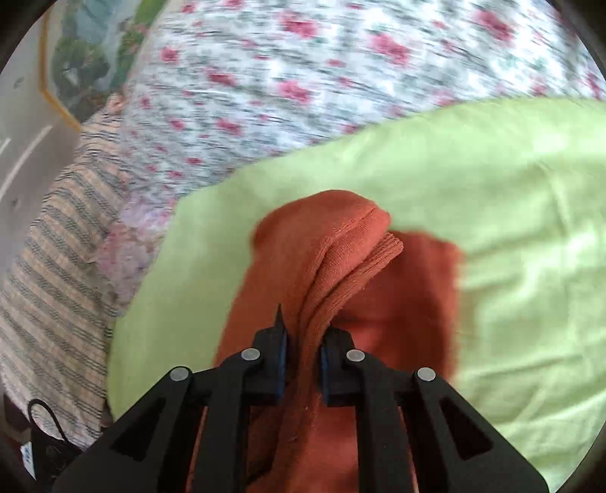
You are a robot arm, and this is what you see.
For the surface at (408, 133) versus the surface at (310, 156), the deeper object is the surface at (310, 156).
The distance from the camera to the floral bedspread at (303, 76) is 0.25m.
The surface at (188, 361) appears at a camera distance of 0.31m.
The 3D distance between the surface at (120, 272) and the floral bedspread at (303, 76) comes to 0.78m.
